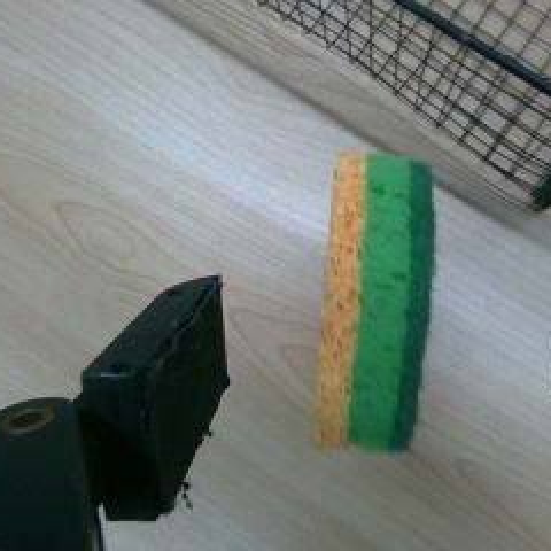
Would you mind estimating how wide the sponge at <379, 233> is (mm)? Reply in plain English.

That'd be about 25 mm.

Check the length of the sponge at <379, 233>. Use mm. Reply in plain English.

75 mm end to end.

